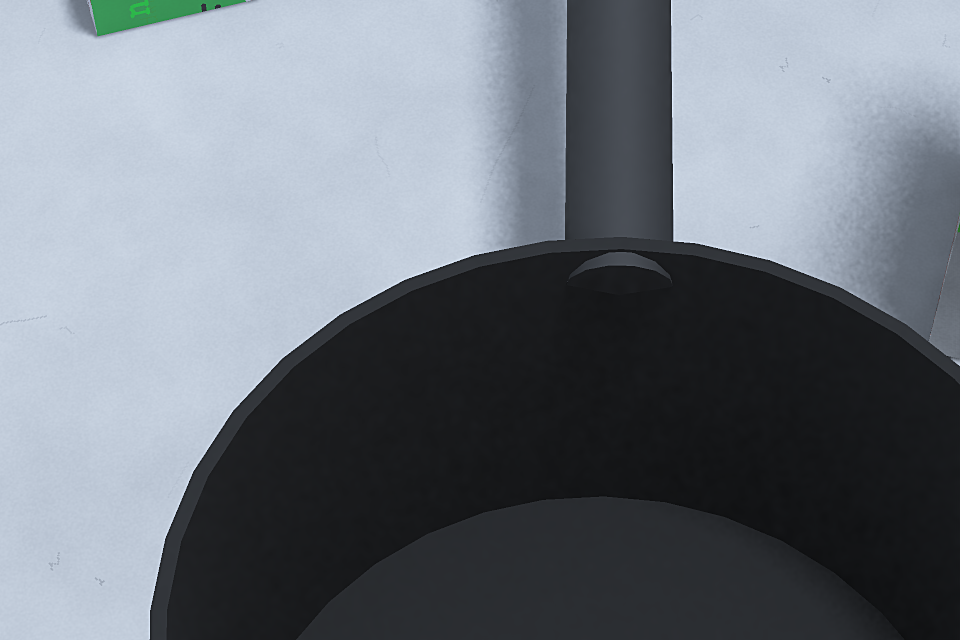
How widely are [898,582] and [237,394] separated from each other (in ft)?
0.53

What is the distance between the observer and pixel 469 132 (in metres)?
0.62

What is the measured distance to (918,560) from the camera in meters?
0.52

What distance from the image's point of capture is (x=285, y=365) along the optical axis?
470 mm

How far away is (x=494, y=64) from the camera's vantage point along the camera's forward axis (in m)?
0.64

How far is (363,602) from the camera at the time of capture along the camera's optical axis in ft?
1.78

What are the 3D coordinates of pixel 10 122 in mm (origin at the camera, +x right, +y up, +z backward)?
(-119, 50, -626)

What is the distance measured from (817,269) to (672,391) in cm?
9.2

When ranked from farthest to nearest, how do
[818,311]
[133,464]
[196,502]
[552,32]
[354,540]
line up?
[552,32], [133,464], [354,540], [818,311], [196,502]

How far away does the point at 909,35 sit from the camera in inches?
25.29

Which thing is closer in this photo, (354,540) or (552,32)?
(354,540)

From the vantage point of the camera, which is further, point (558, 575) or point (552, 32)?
point (552, 32)

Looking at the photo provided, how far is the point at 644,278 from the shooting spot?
49.0cm

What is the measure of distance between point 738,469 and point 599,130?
8.8 cm

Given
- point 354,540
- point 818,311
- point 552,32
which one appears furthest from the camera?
point 552,32

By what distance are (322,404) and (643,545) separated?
10.0cm

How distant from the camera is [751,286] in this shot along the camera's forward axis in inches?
19.16

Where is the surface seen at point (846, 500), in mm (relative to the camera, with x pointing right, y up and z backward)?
(78, -38, -524)

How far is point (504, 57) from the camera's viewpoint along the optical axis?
2.095 feet

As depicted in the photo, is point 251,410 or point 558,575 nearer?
point 251,410

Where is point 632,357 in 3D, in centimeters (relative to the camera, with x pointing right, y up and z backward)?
(3.2, -0.8, -51.4)

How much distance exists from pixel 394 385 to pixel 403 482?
37mm

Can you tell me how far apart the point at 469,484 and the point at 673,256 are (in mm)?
87
